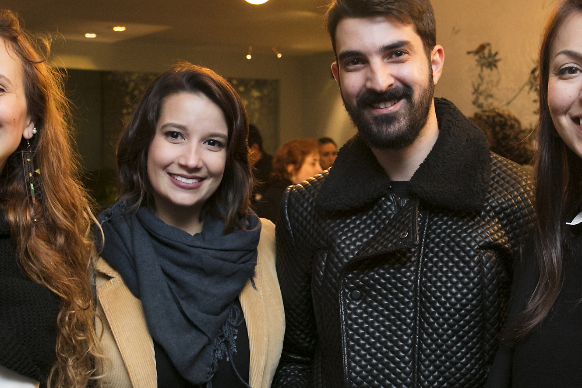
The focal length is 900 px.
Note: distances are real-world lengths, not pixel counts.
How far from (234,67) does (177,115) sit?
43.5ft

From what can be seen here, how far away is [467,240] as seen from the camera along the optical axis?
1.79 meters

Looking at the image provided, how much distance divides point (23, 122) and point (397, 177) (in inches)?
30.6

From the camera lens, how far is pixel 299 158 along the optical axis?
6307 mm

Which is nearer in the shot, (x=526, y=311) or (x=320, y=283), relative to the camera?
(x=526, y=311)

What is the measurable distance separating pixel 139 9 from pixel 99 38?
8.96ft

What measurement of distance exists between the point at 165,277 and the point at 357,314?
447 mm

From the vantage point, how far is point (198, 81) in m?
2.04

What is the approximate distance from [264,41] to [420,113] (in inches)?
480

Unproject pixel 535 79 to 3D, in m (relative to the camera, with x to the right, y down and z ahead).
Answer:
(1.54, -0.72, 5.71)

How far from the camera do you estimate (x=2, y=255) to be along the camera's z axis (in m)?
1.72

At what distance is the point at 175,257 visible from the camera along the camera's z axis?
78.8 inches

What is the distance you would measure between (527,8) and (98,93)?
9523mm

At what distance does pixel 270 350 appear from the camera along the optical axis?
6.50 feet

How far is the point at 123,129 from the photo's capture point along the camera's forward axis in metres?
2.21

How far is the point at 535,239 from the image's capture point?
1637 millimetres

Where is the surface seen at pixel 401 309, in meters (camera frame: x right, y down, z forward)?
(0.22, 0.23, 1.79)

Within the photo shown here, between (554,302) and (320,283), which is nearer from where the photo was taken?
(554,302)

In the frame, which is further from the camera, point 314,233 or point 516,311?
point 314,233

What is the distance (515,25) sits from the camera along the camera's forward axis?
5.84m

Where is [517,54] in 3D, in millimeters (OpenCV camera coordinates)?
(1457, -896, 5829)
